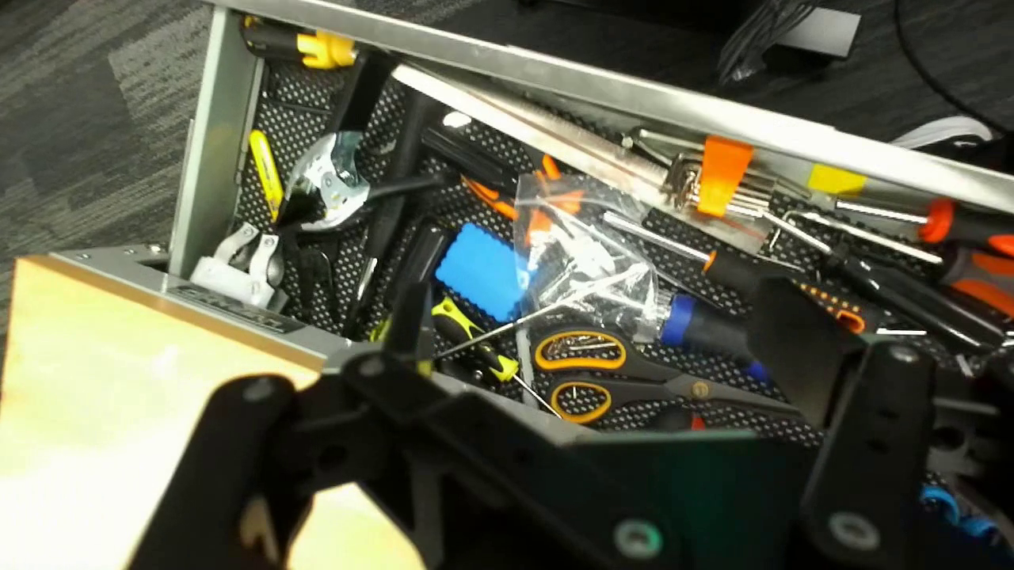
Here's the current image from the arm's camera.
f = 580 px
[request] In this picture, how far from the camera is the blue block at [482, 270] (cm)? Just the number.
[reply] 42.8
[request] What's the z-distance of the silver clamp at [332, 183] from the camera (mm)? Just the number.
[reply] 438
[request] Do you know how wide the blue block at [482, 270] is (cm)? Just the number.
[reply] 6.7
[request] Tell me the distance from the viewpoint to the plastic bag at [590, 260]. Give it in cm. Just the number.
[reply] 40.8
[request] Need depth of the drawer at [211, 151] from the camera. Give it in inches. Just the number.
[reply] 18.3
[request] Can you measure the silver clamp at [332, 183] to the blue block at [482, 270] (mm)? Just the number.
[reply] 132
